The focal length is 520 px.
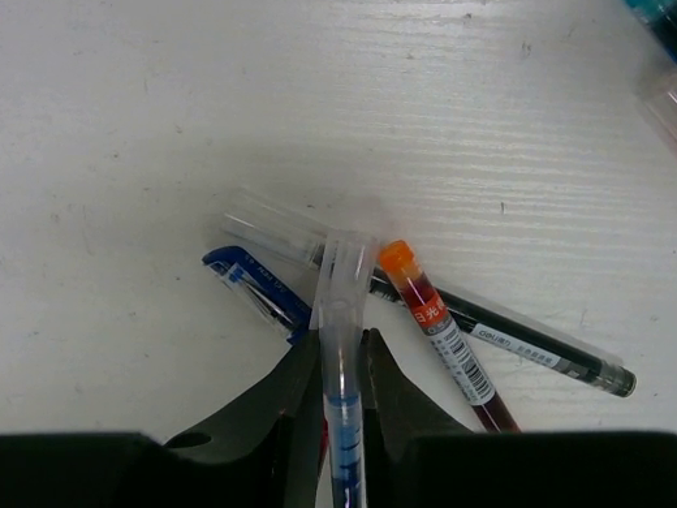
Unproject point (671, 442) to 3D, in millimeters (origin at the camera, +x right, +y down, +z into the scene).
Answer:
(22, 12, 32)

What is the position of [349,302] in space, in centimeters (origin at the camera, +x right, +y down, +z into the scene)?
(0.4, 1.5, 16.1)

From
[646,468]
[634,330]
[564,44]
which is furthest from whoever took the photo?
[634,330]

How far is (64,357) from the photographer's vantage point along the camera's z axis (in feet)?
0.586

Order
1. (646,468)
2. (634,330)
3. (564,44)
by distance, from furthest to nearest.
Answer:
(634,330) > (564,44) > (646,468)

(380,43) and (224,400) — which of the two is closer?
(380,43)

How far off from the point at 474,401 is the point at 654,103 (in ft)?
0.340

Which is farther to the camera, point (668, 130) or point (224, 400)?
point (224, 400)

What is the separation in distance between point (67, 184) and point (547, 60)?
146 mm

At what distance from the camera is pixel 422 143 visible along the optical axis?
15.1 cm

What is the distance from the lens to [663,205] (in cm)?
15.1

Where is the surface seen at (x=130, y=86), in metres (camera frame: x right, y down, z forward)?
(-0.060, -0.048, 0.152)

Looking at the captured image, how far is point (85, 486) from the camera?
0.032 metres

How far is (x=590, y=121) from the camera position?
0.478 feet

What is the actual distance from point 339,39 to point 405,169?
0.041m

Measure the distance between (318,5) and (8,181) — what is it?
0.354 ft

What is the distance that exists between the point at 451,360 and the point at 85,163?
0.127 metres

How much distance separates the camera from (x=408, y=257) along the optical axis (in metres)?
0.150

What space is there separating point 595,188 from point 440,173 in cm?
4.7

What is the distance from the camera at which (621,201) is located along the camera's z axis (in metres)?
0.151

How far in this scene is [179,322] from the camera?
17.2 cm

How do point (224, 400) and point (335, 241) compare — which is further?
point (224, 400)

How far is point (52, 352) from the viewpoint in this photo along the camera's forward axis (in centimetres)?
17.8
